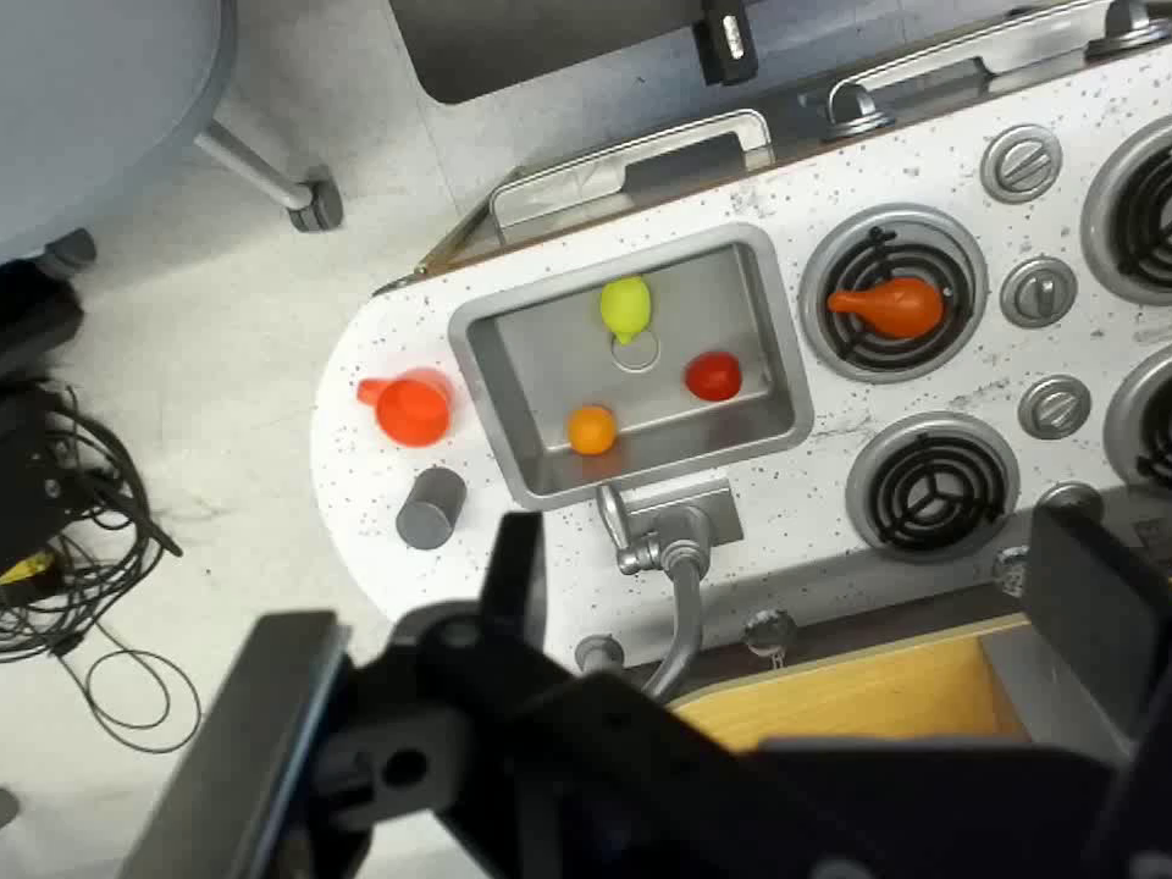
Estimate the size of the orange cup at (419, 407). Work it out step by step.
Actual size ≈ 5.6 cm
Edges: (375, 417), (450, 401)
Size in the image = sqrt((450 - 375)^2 + (417 - 401)^2) = 77 px
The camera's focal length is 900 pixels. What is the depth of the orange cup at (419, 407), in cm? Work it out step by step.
Depth = focal length * actual size / size in the image = 900 * 5.6 / 77 = 65.5 cm
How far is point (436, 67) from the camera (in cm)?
48.0
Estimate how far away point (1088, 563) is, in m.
0.141
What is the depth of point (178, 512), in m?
1.420
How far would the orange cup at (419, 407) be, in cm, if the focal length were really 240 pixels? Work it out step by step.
Depth = focal length * actual size / size in the image = 240 * 5.6 / 77 = 17.5 cm
